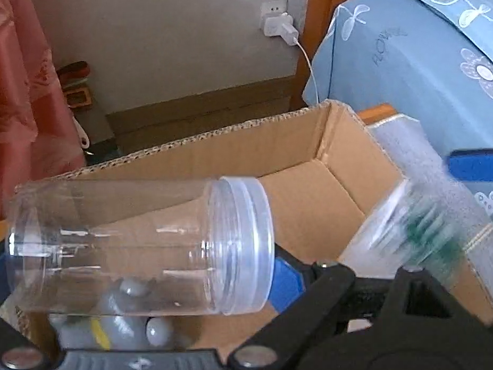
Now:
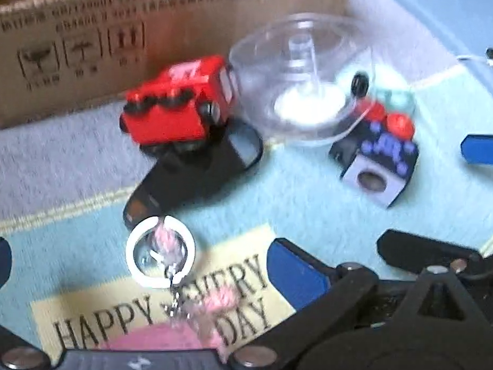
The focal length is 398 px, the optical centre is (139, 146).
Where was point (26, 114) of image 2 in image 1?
out of view
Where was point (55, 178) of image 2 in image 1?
out of view
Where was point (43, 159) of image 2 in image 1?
out of view
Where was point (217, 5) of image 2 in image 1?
out of view
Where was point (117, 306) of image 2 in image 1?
out of view
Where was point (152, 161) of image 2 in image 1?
out of view
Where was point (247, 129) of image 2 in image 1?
out of view
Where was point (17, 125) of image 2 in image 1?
out of view
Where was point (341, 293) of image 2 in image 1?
on the gripper
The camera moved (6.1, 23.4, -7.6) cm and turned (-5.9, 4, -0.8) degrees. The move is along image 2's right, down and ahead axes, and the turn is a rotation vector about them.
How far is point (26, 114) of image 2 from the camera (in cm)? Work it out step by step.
Match in image 1: out of view, so can't triangulate
Depth ≈ 22.3 cm
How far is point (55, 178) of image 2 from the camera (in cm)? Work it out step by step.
Match in image 1: out of view, so can't triangulate
Depth ≈ 20.6 cm
